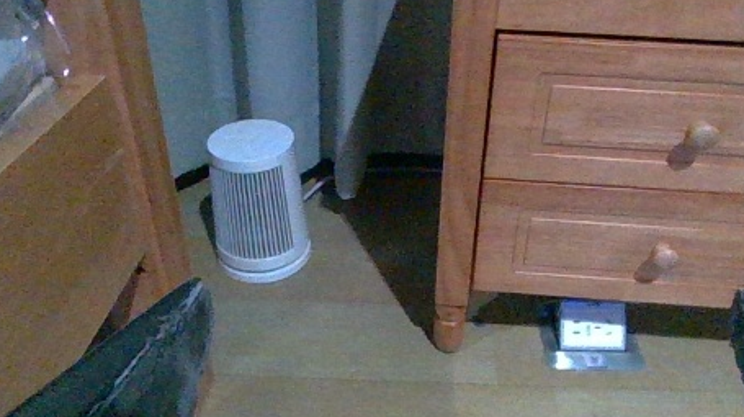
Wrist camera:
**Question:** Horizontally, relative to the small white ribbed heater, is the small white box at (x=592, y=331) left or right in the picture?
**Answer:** right

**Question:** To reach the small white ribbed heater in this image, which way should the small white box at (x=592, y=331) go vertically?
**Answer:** up

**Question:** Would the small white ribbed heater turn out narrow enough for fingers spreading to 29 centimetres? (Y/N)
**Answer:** Y

